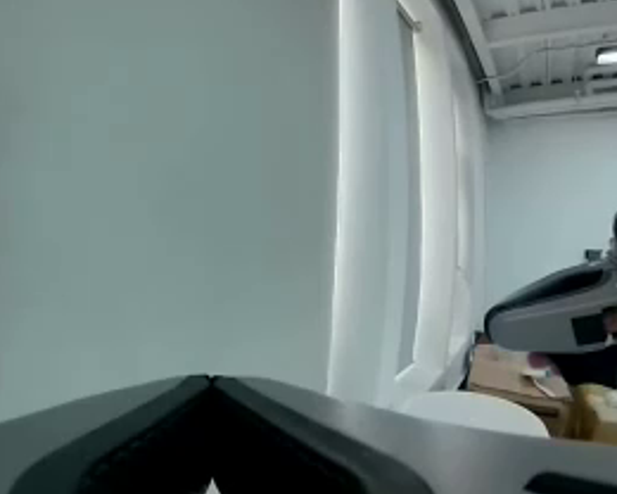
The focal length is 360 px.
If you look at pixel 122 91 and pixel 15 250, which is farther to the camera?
pixel 122 91

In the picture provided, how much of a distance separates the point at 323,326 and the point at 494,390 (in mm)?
994

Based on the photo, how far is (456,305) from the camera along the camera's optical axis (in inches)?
95.19

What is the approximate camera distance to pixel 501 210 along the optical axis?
338.1cm

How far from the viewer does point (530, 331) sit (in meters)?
0.252

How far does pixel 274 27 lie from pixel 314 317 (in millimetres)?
864

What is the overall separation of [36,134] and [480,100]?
360.9 centimetres

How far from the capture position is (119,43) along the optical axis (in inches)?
20.00

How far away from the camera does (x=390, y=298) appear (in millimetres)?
1248

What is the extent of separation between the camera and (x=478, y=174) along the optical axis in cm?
278.5

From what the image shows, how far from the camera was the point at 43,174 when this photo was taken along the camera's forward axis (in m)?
0.433

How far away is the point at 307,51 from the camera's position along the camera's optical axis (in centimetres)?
100.7

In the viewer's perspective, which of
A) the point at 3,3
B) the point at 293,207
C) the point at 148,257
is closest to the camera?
the point at 3,3

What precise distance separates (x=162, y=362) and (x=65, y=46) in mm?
612

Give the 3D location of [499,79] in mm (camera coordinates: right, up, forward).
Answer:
(1720, 1386, 2866)

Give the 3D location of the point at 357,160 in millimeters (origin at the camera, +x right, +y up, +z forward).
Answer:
(170, 289, 1207)

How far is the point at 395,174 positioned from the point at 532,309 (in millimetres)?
1017

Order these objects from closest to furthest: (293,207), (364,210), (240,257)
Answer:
(240,257) < (293,207) < (364,210)

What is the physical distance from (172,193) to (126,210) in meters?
0.105

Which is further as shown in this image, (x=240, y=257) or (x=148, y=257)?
(x=240, y=257)

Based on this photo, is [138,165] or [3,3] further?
[138,165]

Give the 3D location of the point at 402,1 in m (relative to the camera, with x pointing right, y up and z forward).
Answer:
(0.547, 1.252, 1.643)

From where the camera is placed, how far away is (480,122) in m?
2.997
